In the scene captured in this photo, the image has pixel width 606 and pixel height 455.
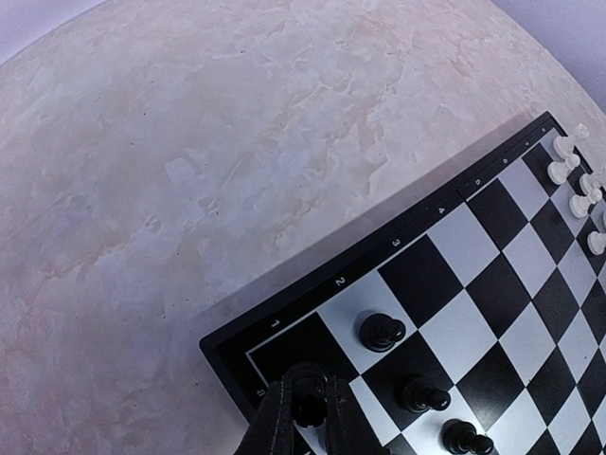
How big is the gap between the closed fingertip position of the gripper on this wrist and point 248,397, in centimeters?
3.4

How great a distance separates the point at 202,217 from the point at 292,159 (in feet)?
0.18

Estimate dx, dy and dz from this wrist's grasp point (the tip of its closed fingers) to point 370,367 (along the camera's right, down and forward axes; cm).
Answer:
(2.5, 0.5, 3.0)

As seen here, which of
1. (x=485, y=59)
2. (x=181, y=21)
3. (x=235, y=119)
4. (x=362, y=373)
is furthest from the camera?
(x=485, y=59)

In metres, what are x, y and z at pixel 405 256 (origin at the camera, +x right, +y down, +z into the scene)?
(0.045, 0.013, 0.144)

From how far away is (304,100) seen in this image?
188 millimetres

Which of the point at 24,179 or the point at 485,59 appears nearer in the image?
the point at 24,179

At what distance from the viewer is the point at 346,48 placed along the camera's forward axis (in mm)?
211

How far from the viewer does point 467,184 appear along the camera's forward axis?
0.535 ft

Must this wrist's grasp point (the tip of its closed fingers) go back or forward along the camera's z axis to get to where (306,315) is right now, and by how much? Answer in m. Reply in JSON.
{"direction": "forward", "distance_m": 0.035}

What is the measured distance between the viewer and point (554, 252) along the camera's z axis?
0.512 ft

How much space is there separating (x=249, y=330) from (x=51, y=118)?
18.3 cm

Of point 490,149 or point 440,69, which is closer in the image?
point 490,149

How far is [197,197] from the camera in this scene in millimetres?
158

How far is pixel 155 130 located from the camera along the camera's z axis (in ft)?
0.55

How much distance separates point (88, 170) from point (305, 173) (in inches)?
4.71

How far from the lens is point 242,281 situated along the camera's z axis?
0.483ft

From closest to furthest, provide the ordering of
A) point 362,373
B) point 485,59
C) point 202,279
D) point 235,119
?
point 362,373, point 202,279, point 235,119, point 485,59

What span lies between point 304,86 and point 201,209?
0.324 feet

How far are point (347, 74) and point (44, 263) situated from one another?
0.21 metres

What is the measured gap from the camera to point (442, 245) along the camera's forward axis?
14.8 cm

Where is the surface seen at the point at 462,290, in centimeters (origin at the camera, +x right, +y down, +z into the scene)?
(7.3, 2.9, 14.1)

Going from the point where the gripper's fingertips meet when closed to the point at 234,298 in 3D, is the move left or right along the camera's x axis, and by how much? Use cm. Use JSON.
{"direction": "left", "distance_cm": 3.2}

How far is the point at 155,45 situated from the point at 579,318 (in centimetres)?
32.2

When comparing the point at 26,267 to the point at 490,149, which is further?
the point at 490,149

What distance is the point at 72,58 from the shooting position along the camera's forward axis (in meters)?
0.18

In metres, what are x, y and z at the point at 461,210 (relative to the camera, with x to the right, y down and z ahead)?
(0.079, -0.009, 0.156)
